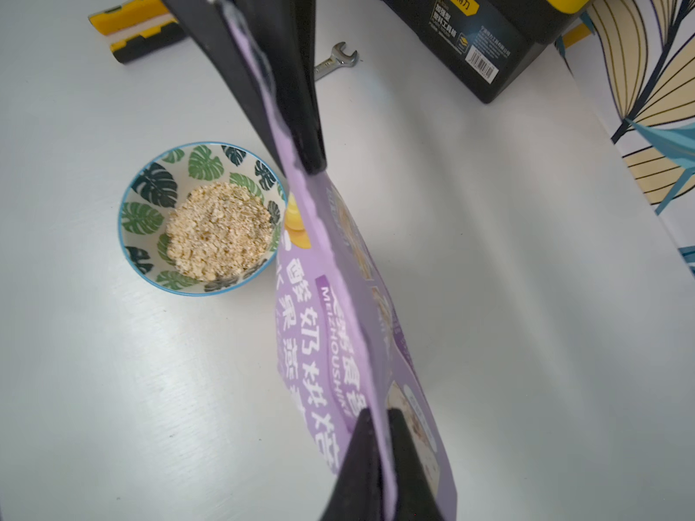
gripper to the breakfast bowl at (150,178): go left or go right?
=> left
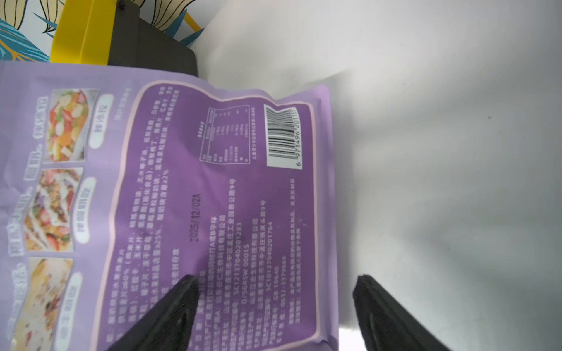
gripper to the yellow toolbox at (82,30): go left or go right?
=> left
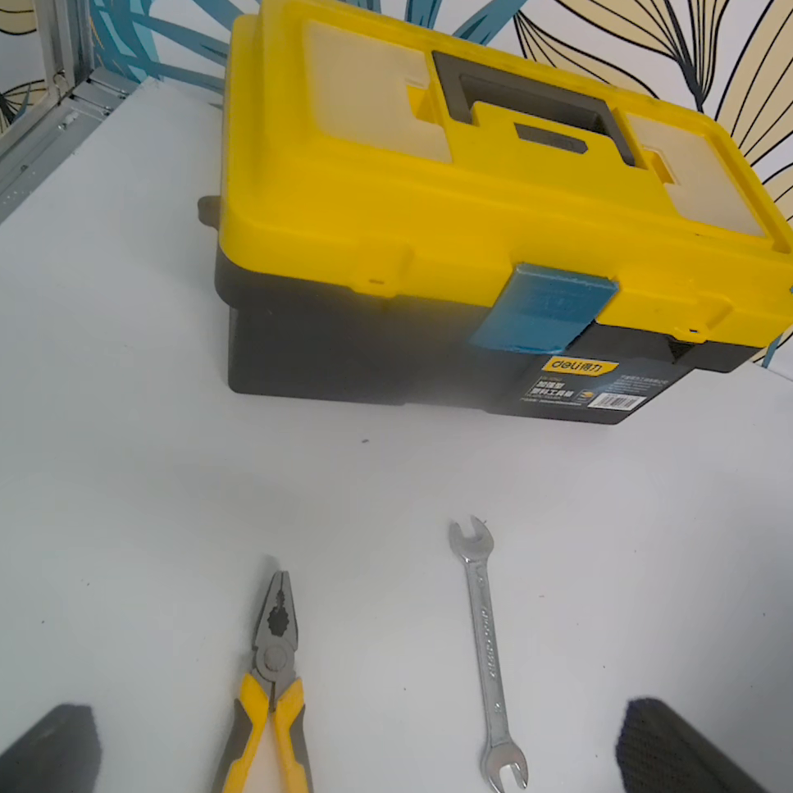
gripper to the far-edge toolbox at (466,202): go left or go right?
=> right
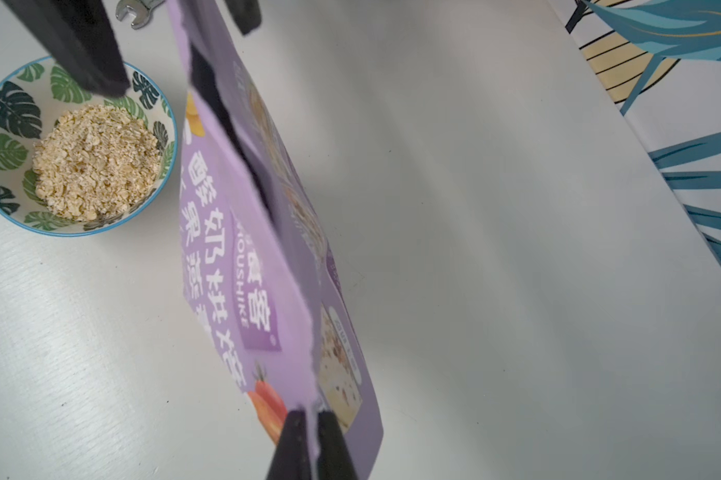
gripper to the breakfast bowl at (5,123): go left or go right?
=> left
